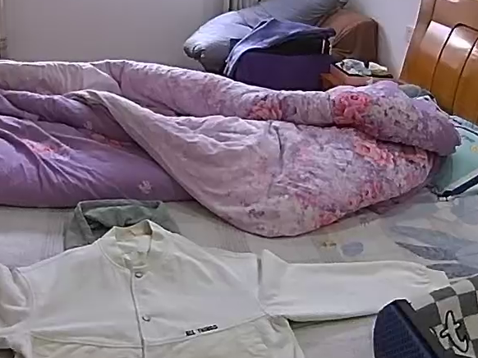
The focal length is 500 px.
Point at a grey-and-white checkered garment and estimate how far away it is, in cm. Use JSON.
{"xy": [473, 317], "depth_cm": 80.0}
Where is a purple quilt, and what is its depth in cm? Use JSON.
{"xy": [35, 135], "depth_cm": 143.3}
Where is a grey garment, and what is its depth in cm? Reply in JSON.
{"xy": [90, 221], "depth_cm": 118.1}
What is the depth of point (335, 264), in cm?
111.6
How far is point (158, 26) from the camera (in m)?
3.44
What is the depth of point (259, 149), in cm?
136.0
